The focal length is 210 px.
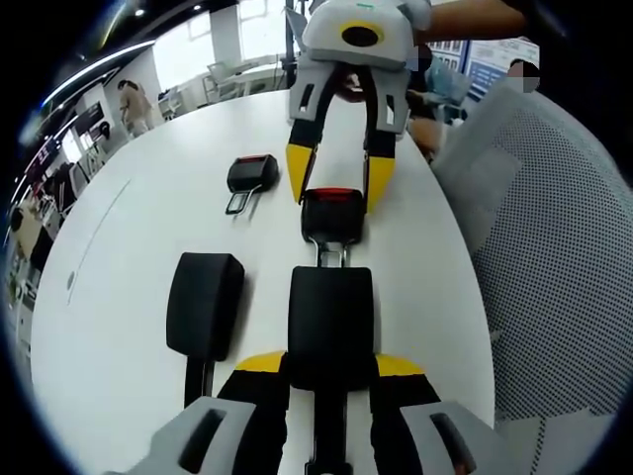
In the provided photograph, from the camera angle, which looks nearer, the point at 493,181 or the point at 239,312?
the point at 239,312

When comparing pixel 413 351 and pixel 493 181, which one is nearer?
pixel 413 351

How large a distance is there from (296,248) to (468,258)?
0.540 feet

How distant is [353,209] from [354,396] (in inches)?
5.57

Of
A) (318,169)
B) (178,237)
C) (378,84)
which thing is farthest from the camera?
(318,169)

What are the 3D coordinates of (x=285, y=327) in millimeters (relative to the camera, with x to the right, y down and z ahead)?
(-29, 54, 142)

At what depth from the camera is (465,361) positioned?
12.1 cm

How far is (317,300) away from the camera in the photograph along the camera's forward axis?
0.114 metres

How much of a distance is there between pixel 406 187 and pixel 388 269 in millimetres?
113

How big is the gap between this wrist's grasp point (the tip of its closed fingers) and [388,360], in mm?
37

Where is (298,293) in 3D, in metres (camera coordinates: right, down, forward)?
(-0.015, 0.024, 0.117)

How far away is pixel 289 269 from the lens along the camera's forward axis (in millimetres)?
167

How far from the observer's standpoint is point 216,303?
0.121 m

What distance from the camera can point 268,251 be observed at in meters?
0.176

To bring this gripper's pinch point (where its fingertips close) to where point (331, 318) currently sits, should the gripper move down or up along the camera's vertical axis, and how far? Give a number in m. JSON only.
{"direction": "up", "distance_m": 0.023}

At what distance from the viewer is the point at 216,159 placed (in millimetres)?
269

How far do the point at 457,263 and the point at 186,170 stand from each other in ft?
1.261

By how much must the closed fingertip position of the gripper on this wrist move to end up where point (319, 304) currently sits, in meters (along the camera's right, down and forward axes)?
(-0.006, -0.030, -0.002)

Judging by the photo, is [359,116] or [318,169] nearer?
[318,169]

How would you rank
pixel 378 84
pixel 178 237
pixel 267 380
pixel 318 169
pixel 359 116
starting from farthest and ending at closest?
pixel 359 116 > pixel 318 169 > pixel 178 237 > pixel 378 84 > pixel 267 380

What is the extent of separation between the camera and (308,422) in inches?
4.11

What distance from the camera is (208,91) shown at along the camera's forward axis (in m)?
2.346

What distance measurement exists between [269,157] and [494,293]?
284mm

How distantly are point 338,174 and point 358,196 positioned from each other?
0.248 feet

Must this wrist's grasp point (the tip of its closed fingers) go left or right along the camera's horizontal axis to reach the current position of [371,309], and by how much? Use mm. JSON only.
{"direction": "right", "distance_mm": 23}

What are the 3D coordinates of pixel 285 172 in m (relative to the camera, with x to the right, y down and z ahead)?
(-0.048, -0.095, 0.236)

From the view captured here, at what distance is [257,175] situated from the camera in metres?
0.199
